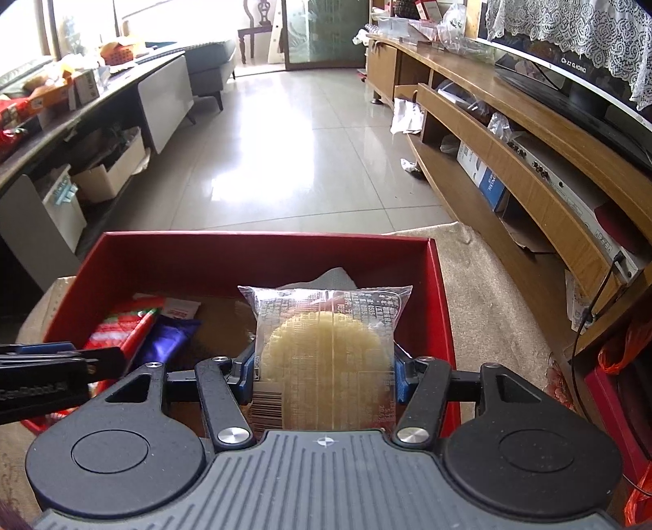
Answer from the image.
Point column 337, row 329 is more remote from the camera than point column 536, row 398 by 0.05 m.
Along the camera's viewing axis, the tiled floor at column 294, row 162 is 0.95 m out.
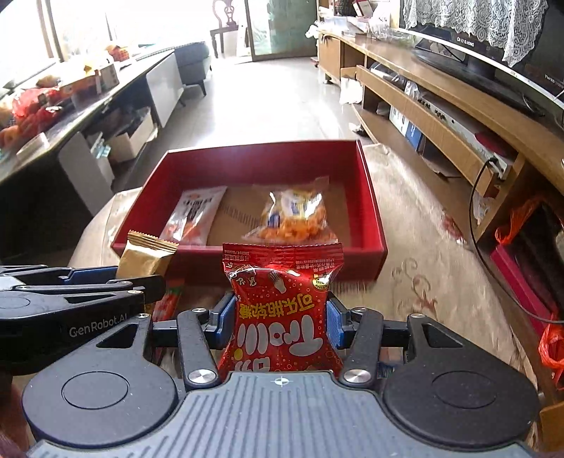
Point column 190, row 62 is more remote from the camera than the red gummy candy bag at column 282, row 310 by 1.16 m.
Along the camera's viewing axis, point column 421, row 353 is 0.06 m out.
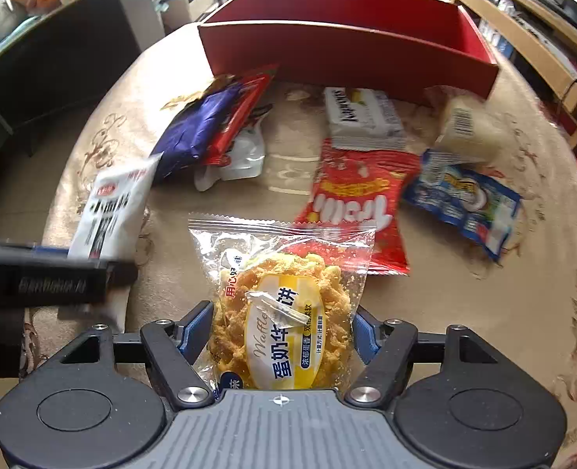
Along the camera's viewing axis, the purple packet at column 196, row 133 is 0.20 m out.
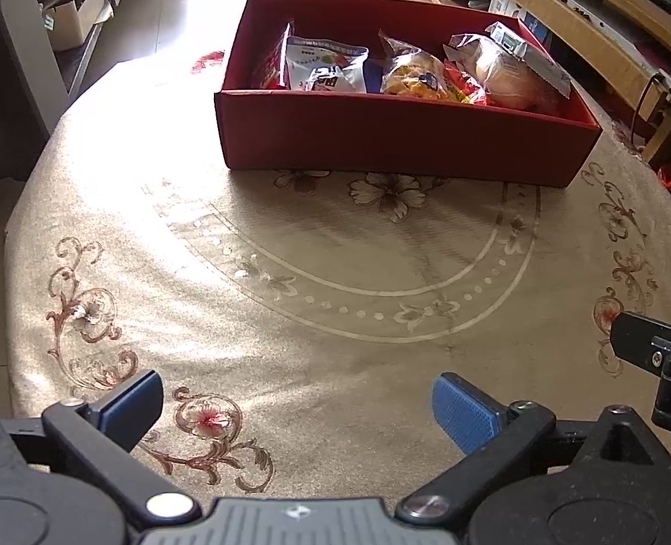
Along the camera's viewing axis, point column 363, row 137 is 0.28 m out.
